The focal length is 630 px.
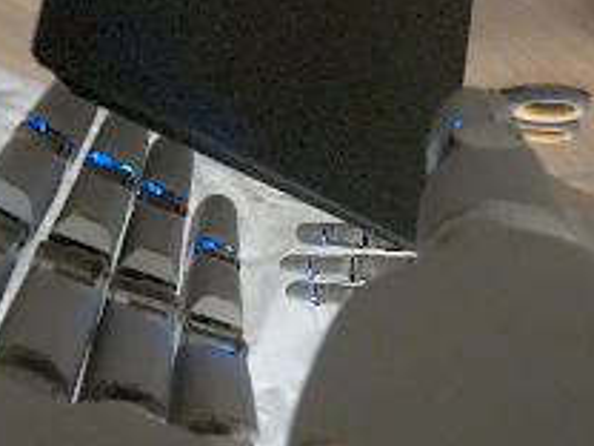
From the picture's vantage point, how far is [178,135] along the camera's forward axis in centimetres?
12.0

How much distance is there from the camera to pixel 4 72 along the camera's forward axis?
0.65 meters

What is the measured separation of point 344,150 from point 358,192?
11 mm

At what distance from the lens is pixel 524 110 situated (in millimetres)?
509

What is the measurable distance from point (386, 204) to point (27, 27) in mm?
482

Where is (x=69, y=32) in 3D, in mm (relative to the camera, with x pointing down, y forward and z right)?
(-30, 104, -39)

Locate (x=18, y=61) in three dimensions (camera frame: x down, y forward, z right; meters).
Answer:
(-0.152, 0.620, -0.286)

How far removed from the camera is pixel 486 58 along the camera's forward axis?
1.515 ft

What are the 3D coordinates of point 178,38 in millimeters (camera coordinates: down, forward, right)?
(-32, 120, -23)

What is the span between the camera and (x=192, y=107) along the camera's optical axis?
121 mm

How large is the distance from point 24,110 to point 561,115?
1.697 ft

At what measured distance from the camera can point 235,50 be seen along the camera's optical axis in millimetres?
129

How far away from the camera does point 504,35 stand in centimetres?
43.0

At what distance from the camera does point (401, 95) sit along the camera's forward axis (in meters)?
0.17

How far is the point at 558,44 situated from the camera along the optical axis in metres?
0.43
